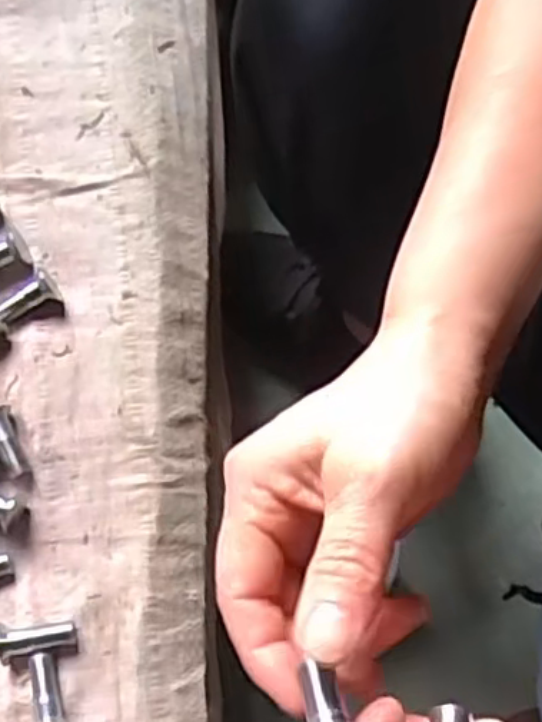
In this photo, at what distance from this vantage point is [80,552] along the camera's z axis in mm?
409

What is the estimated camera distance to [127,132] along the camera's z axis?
0.473 metres

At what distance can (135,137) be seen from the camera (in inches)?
18.61

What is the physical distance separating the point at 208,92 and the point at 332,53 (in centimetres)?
15.6

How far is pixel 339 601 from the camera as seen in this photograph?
234 millimetres

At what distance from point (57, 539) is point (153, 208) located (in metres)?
0.181

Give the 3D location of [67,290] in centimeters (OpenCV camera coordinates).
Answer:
(-10.7, -3.6, 45.0)

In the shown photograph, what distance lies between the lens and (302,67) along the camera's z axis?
1.227ft

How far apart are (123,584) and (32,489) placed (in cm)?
6.5

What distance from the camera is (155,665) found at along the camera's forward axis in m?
0.393

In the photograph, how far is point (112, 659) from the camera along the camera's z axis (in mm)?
392

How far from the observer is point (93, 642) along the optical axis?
39.6 centimetres

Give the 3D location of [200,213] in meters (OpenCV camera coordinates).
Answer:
(-0.040, -0.082, 0.490)

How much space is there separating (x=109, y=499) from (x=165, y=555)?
38 mm

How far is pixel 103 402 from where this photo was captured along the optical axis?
429mm

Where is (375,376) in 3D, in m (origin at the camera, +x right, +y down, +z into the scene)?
(0.032, 0.005, 0.268)

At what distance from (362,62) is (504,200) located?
0.392 ft
